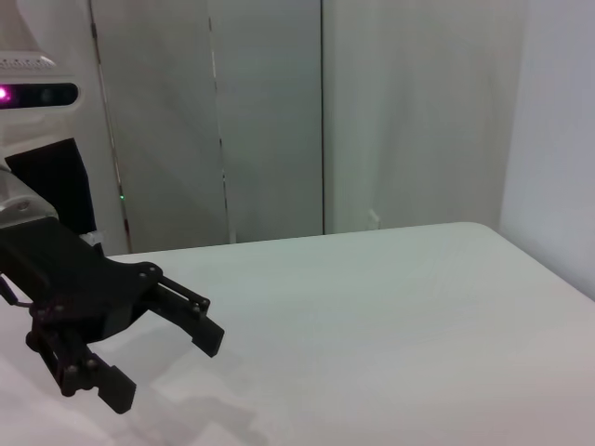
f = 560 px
Q1. Depth comparison between point [515, 330] and point [332, 396]: which is farther?
A1. Point [515, 330]

Q2. Depth comparison between point [240, 80] and point [494, 431]: which is farther?
A2. Point [240, 80]

Q3. Depth comparison between point [282, 170] and point [129, 38]: which is farther?
A3. Point [282, 170]

Q4. i need the depth for point [297, 124]
A4. ~1.90 m

Q5. In three-dimensional space, how far apart are point [515, 330] and point [129, 38]?
A5. ~1.52 m

Q6. Estimate the true distance between point [297, 124] and point [494, 431].
A6. ~1.56 m

